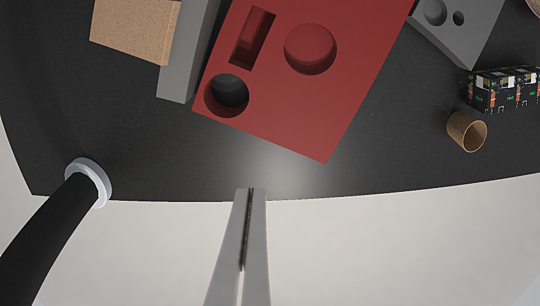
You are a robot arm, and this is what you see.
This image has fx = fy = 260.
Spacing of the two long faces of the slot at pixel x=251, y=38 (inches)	1.0
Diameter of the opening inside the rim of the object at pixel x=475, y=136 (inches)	1.8
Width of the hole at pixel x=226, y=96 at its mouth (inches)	1.9
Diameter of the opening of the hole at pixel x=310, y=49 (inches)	2.1
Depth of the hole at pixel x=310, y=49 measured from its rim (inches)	0.6
